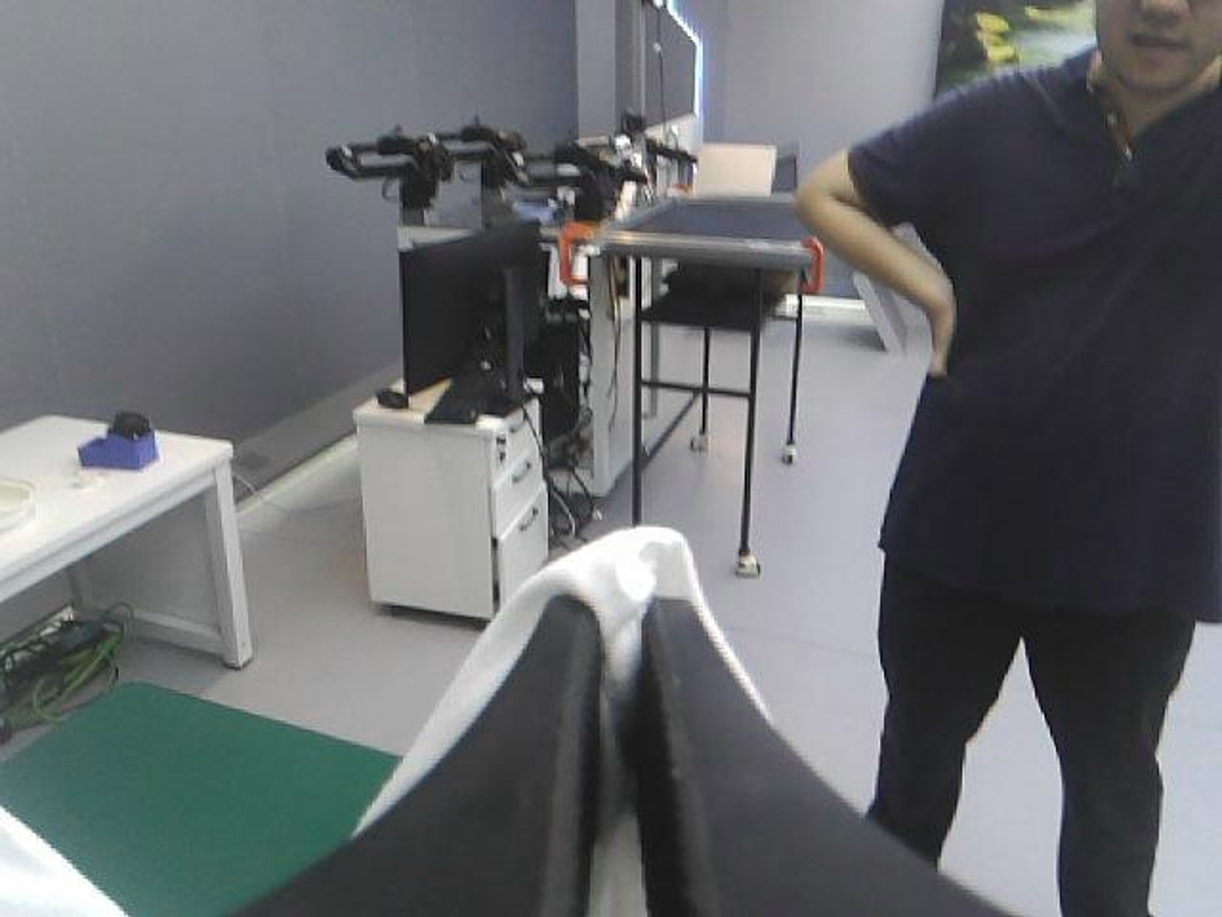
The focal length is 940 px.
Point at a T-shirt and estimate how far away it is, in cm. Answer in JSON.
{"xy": [1058, 476], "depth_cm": 108.9}
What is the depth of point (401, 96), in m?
3.55
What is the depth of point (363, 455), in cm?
236.1
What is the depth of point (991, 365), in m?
1.09
